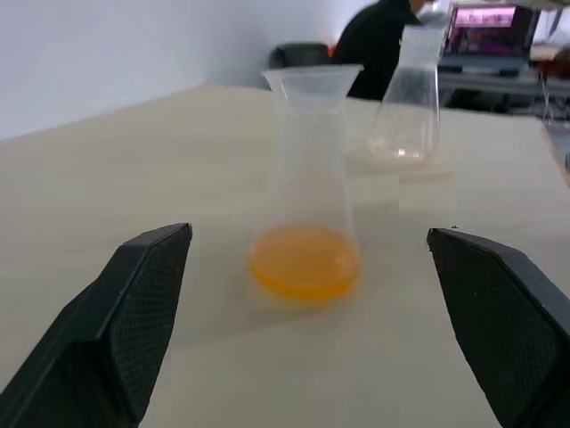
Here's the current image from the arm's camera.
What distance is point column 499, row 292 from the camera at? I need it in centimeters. 7.0 cm
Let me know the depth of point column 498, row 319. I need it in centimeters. 7.1 cm
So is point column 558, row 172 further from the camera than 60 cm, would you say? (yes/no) no
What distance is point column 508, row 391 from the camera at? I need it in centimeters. 6.7 cm
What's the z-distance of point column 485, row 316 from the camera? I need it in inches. 2.9 in
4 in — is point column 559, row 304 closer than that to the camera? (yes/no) yes
